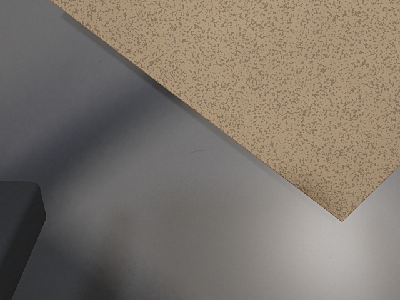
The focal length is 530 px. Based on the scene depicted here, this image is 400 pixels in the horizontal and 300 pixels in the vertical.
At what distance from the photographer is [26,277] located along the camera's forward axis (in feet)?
1.821

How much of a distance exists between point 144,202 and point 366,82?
0.245 metres

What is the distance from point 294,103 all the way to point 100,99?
19.2 centimetres

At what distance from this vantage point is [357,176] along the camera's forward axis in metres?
0.368

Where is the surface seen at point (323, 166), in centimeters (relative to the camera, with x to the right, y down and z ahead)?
(8.7, 1.1, 36.9)

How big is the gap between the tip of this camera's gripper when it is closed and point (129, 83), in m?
0.357

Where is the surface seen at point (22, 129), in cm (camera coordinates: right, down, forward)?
(-16.4, -1.9, 49.4)

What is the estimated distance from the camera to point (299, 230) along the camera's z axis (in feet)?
1.608

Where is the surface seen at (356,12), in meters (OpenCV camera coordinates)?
(0.098, -0.086, 0.329)

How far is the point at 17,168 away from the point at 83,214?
0.076 meters

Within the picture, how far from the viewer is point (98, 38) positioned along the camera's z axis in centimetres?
45.2

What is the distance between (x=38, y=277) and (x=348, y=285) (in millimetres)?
314

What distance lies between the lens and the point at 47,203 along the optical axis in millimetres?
519

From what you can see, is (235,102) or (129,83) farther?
(129,83)

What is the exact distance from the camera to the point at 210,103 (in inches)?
14.34

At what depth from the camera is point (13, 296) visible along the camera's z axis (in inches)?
22.30

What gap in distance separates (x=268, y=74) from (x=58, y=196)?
263 mm

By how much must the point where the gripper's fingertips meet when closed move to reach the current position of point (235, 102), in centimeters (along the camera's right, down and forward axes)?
(1.0, -4.6, 24.0)

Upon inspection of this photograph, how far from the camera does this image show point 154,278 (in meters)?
0.533

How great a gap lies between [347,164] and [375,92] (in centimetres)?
5.4

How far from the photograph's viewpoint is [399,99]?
345 millimetres
